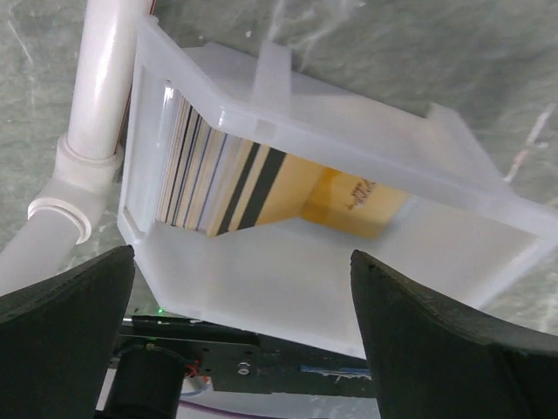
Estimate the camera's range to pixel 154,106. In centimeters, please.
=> 16.2 cm
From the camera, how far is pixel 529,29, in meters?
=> 0.177 m
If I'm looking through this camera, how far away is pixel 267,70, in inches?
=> 6.1 in
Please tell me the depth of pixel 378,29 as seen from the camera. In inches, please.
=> 7.0 in
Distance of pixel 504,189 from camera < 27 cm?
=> Yes
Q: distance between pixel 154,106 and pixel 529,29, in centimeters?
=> 17.3 cm
